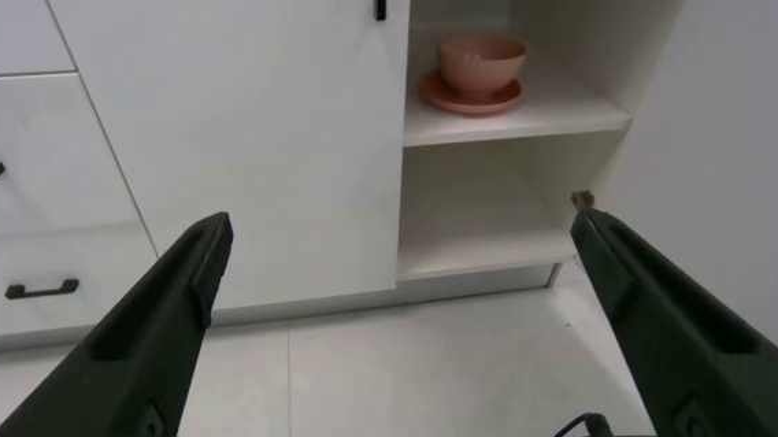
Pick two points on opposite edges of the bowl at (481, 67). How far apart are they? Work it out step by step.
Real size: about 12.7 cm
Edges: (438, 67), (521, 67)
Size in pixels = 521 - 438 = 83 px
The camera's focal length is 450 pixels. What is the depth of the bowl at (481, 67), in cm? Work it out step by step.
Depth = focal length * real size / size in pixels = 450 * 12.7 / 83 = 68.9 cm
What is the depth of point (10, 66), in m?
0.500
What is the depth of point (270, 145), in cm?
59.9
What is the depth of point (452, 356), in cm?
83.7
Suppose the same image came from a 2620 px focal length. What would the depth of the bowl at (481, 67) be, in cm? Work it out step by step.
Depth = focal length * real size / size in pixels = 2620 * 12.7 / 83 = 400.9 cm
